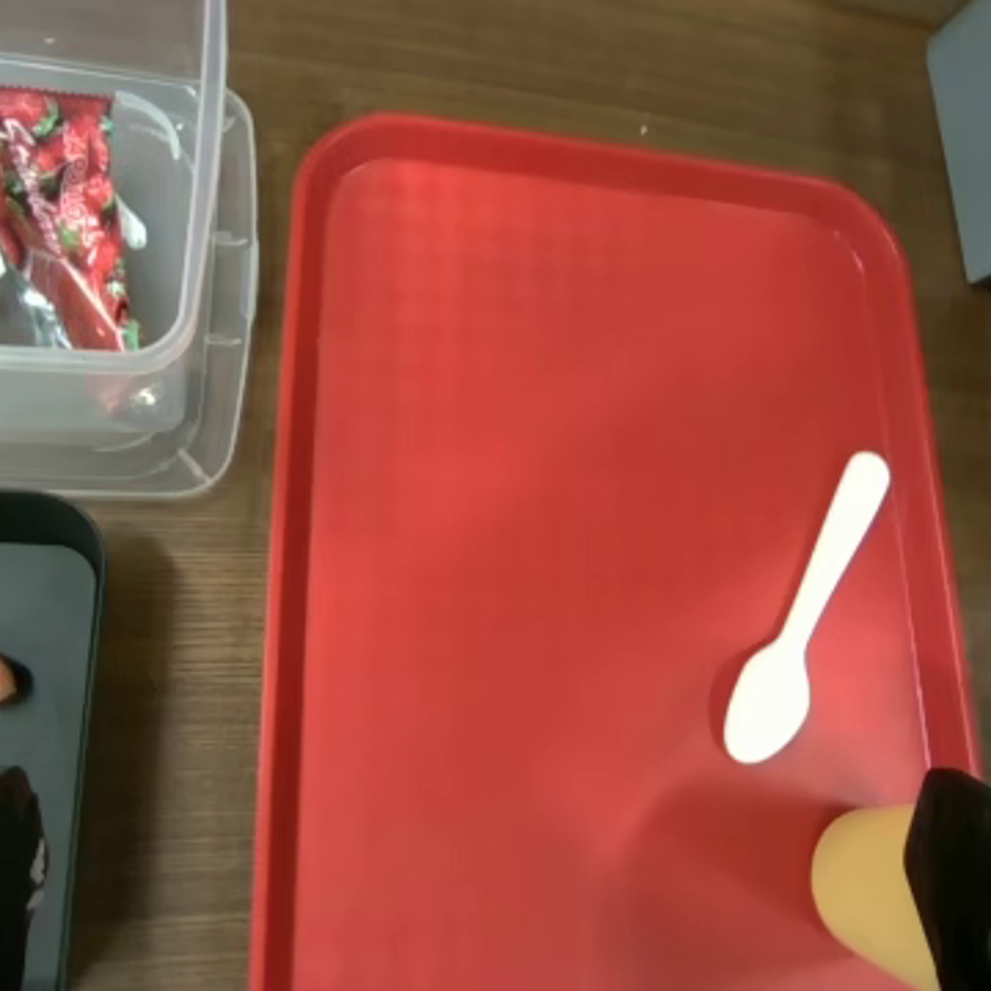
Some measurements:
To hold on to the red wrapper with a single half-width crop, which side should I cut away, left or right? Format: JSON
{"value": "right"}
Which edge of the photo, left or right, is the red wrapper farther from? Format: JSON
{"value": "right"}
